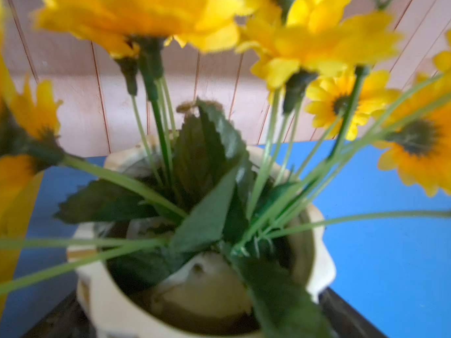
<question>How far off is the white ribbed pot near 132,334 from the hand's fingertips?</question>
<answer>5 cm</answer>
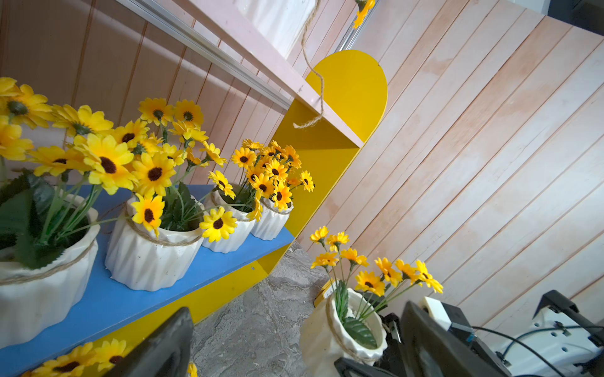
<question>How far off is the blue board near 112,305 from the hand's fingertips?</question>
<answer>22 cm</answer>
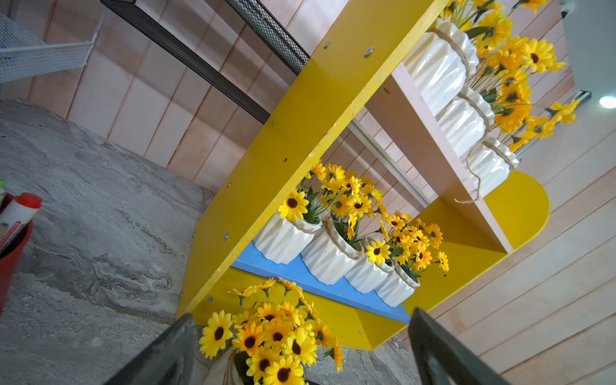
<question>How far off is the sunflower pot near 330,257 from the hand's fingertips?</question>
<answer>26 cm</answer>
